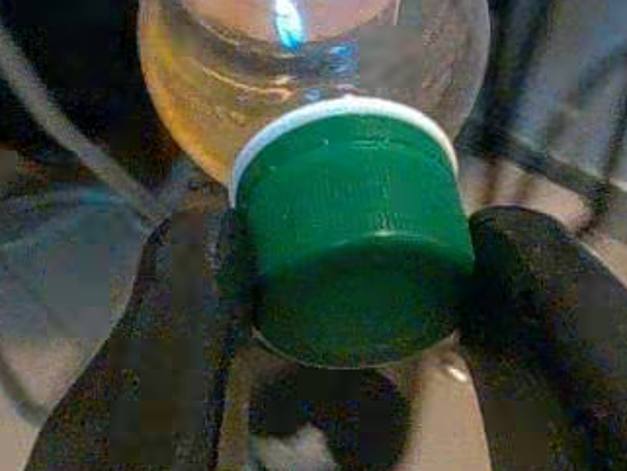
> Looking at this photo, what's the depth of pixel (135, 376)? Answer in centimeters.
Approx. 6.7 centimeters.
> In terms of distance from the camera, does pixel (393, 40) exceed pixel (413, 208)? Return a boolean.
True
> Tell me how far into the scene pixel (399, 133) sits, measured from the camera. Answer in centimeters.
Approx. 9.6 centimeters.
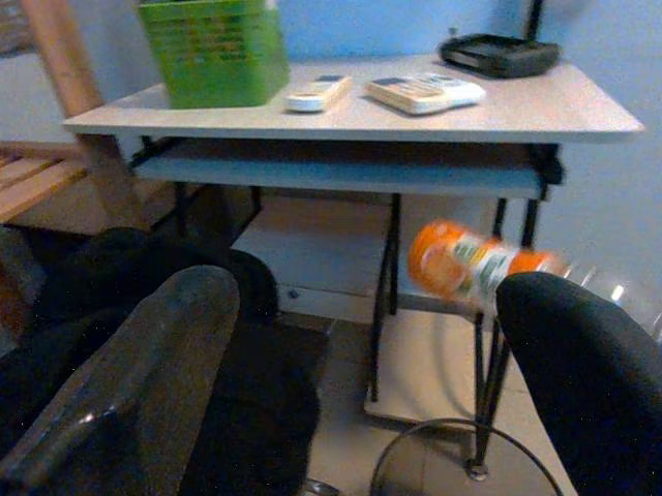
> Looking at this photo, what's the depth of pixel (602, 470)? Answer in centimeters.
Approx. 6.6 centimeters.
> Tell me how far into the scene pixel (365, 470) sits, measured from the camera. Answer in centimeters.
Approx. 83.6 centimeters.
